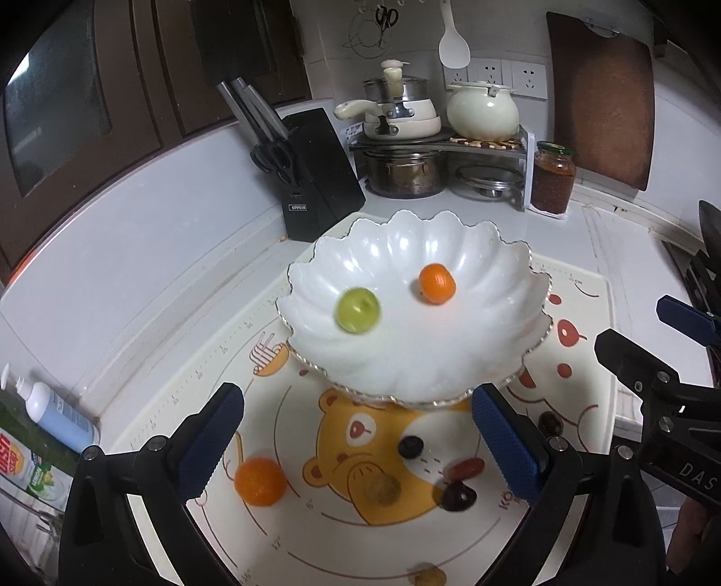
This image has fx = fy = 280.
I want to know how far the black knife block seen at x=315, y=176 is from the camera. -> approximately 16.4 inches
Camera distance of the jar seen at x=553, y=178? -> approximately 15.8 inches
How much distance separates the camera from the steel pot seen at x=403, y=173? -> approximately 21.0 inches
